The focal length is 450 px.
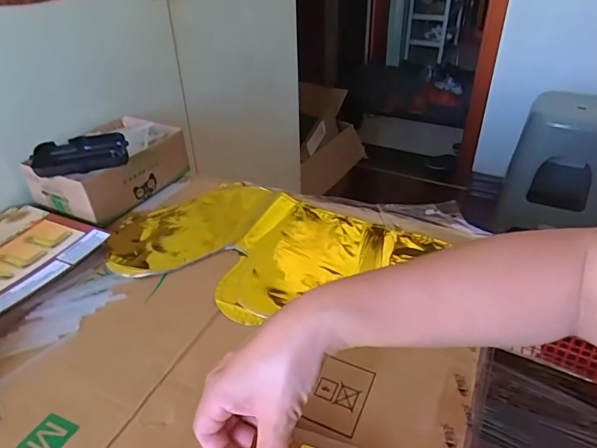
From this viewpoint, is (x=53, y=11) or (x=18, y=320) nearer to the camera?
(x=18, y=320)

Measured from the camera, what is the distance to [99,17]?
73.2 centimetres

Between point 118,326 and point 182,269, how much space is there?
0.093 m

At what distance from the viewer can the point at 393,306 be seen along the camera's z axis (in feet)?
0.981

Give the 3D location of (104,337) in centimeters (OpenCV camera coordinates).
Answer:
(-18.9, 11.0, 44.2)

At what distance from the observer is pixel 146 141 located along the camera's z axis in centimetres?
69.6

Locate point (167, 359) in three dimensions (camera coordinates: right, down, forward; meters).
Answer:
(-0.120, 0.124, 0.415)

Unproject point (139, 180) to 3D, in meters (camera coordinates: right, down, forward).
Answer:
(-0.217, -0.060, 0.623)

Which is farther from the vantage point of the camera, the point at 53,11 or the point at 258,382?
the point at 53,11

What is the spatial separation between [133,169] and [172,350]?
0.922 feet

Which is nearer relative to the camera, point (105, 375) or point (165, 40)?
point (105, 375)

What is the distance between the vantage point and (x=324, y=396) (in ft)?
1.262

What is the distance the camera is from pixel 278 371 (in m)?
0.288

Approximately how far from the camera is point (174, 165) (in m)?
0.679

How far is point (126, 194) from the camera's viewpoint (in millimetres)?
610

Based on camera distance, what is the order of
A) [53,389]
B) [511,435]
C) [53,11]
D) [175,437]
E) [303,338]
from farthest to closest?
[53,11]
[511,435]
[53,389]
[175,437]
[303,338]

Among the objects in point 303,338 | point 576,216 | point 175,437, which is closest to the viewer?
point 303,338

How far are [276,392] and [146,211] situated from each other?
1.321 feet

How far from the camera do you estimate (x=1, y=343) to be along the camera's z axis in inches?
17.19

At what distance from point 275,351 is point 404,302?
0.090 m

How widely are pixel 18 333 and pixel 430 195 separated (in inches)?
84.64

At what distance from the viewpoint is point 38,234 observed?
56.1cm

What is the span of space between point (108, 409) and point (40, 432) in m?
0.051
